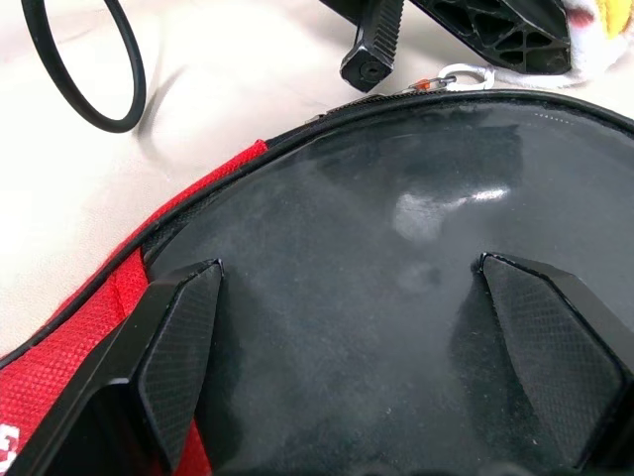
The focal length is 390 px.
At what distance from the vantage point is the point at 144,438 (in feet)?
0.207

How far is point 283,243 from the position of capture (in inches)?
4.32

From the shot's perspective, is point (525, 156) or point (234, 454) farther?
point (525, 156)

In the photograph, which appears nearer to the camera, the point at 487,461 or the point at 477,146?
the point at 487,461

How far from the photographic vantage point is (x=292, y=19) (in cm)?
18.2

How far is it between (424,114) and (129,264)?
0.101 meters

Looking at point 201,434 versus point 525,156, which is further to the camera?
point 525,156

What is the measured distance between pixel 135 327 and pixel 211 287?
0.026m

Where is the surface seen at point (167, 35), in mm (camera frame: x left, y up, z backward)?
(67, 95, -181)

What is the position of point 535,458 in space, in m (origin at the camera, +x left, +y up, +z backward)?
(-0.046, -0.046, -0.080)

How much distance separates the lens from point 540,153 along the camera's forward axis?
125mm

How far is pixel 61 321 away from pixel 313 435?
74 mm

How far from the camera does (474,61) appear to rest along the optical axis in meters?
0.148

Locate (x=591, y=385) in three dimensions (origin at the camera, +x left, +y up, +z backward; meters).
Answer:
(-0.046, -0.024, -0.064)

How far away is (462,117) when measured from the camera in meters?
0.129

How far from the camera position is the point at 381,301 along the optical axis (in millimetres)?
103

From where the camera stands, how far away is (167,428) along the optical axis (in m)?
0.066

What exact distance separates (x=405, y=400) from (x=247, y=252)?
0.054m

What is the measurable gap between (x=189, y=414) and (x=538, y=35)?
0.518 feet

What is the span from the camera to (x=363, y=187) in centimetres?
11.9

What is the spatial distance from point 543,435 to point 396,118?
0.096 metres
